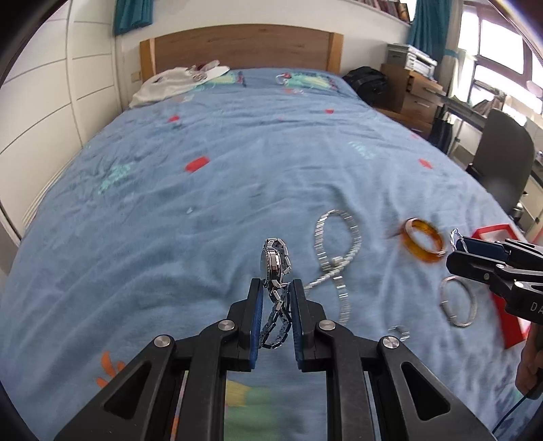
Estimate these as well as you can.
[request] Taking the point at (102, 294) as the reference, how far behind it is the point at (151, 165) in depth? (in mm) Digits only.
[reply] 175
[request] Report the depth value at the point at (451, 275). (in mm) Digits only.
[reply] 197
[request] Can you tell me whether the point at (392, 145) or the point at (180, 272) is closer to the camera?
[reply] point at (180, 272)
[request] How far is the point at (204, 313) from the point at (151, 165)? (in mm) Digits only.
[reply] 315
